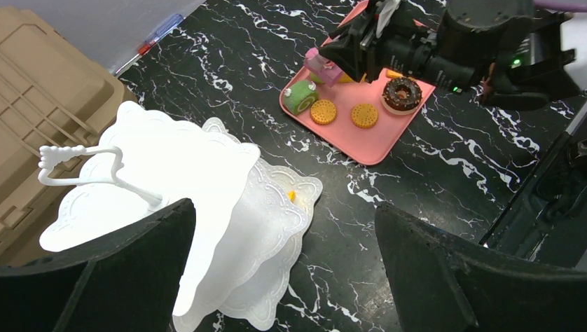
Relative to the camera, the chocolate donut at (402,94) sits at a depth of 21.5 in.
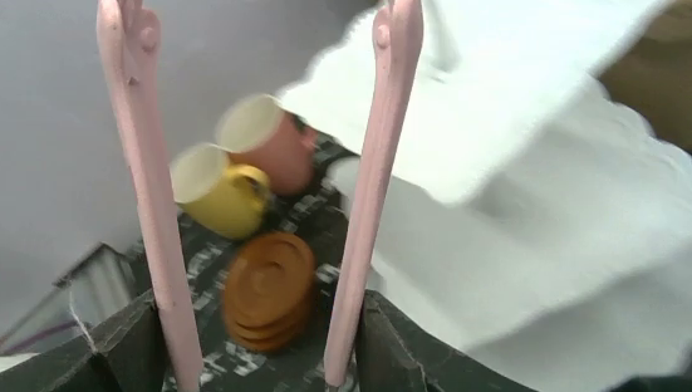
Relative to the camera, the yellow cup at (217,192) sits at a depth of 22.8 in.
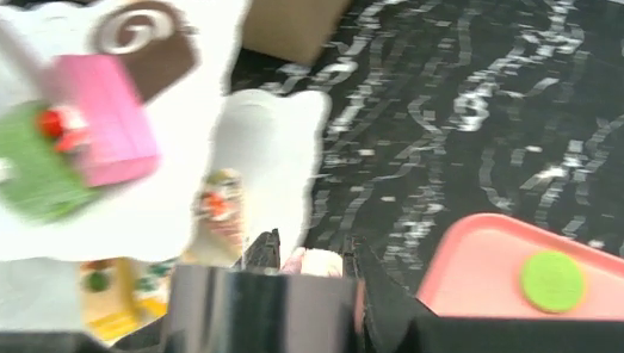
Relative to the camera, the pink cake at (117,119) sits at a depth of 10.7 in.
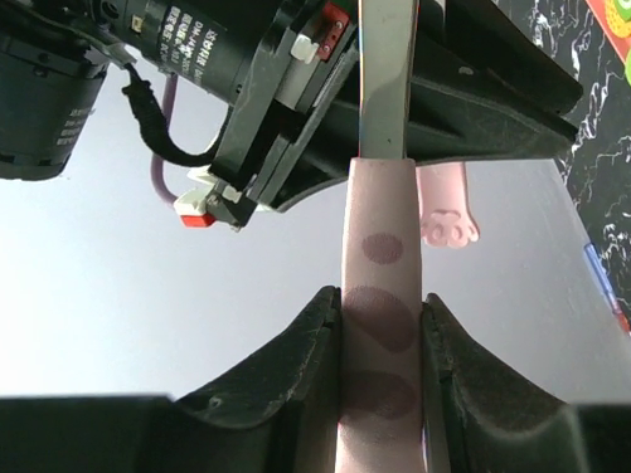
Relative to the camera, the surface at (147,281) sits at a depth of 31.1 in.
